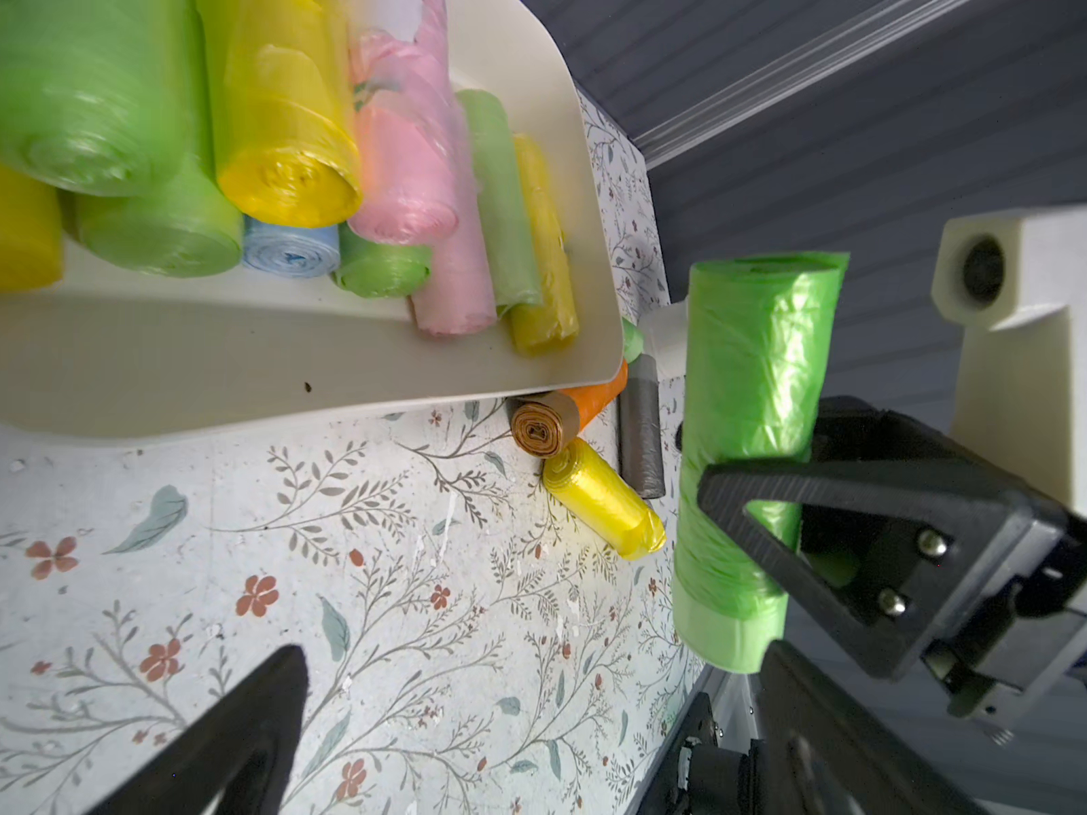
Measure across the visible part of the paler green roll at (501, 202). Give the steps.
Real size ≈ 13.9 cm
Opposite edges: (480, 90), (520, 303)
Apparent size = √((520 − 480)² + (303 − 90)²) = 217 px
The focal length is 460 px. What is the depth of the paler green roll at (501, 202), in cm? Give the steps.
Depth = focal length × real size ÷ apparent size = 460 × 13.9 ÷ 217 = 29.5 cm
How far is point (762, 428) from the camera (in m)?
0.139
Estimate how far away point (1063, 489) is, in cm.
13.1
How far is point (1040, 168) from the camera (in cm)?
51.8
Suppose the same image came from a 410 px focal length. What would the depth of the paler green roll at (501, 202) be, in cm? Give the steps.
Depth = focal length × real size ÷ apparent size = 410 × 13.9 ÷ 217 = 26.3 cm
